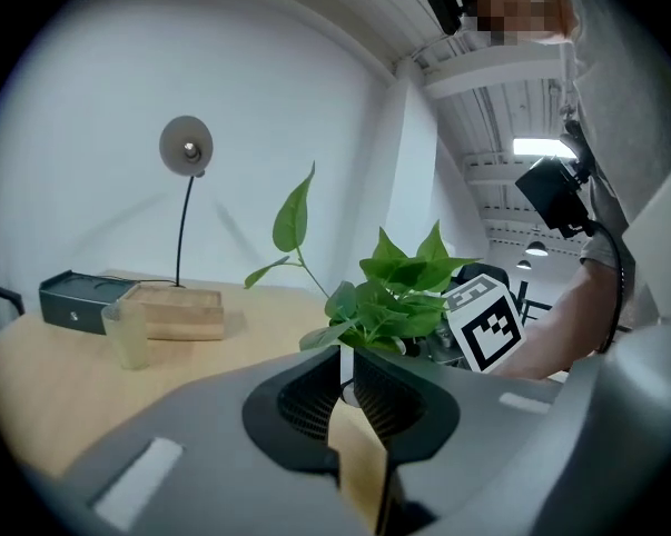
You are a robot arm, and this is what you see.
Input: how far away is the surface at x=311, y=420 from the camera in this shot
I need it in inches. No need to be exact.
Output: 3 in
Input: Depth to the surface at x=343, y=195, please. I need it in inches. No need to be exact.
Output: 40 in
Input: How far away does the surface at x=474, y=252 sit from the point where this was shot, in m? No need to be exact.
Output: 3.16 m
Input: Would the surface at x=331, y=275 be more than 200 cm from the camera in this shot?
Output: no
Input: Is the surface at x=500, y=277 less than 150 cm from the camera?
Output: yes
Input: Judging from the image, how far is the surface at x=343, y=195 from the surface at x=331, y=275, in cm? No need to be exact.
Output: 51 cm
